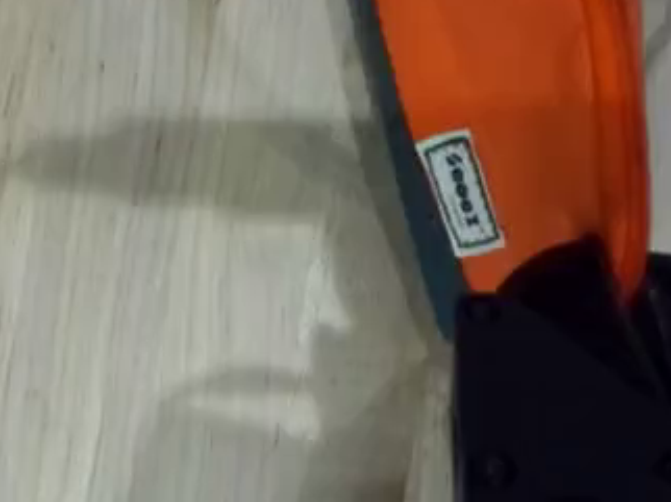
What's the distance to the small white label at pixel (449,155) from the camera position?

It's 216mm away.

